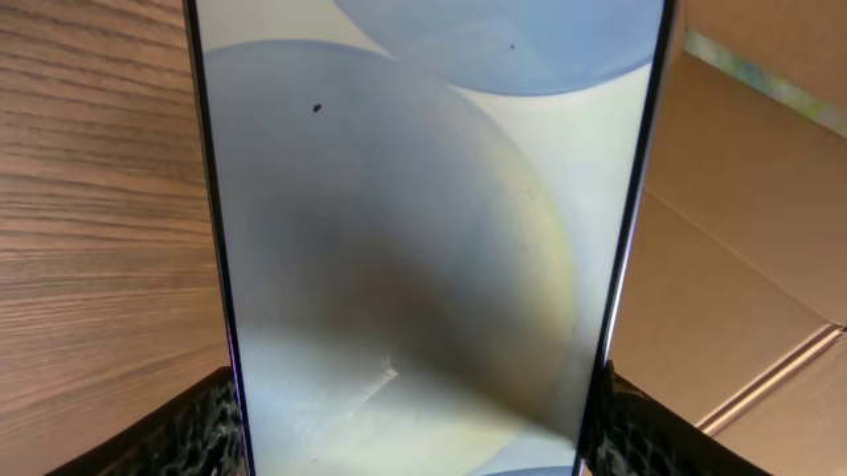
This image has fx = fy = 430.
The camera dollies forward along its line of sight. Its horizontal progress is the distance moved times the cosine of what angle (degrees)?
23
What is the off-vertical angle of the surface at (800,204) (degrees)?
1
